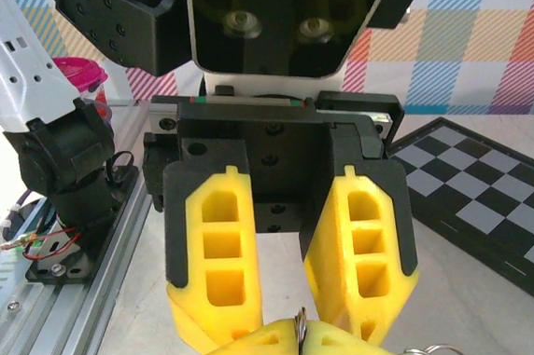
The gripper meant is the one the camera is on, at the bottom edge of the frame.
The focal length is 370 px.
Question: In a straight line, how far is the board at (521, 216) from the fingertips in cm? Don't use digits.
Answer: Forty-one centimetres

